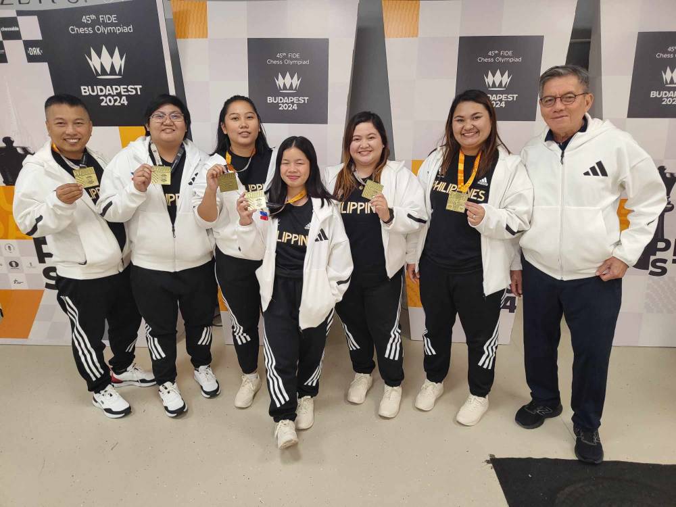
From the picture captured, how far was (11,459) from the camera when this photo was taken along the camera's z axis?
89.1 inches

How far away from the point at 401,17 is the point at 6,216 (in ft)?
10.4

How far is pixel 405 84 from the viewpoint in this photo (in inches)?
120

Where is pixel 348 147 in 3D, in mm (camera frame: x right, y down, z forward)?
(55, -556, 2312)

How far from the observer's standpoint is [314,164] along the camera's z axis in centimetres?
223

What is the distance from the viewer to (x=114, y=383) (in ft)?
9.44

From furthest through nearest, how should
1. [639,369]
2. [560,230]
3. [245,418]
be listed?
[639,369], [245,418], [560,230]

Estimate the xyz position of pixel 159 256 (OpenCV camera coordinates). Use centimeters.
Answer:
(-96, 2, 237)

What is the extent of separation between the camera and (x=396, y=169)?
2326 millimetres

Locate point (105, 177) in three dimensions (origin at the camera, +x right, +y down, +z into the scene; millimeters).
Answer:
(-1220, -400, 2312)

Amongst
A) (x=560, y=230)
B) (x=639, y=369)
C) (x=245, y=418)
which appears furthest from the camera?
(x=639, y=369)

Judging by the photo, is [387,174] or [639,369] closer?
[387,174]

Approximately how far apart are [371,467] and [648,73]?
306 centimetres

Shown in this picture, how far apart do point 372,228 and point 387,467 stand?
1211 mm

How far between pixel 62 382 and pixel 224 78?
233 centimetres

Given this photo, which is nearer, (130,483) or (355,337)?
(130,483)

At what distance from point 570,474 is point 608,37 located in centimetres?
269

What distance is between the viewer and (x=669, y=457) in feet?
7.34

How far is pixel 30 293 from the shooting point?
3412 mm

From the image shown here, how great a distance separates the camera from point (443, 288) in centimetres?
236

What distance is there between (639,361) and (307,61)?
319 centimetres

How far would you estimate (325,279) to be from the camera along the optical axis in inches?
87.1
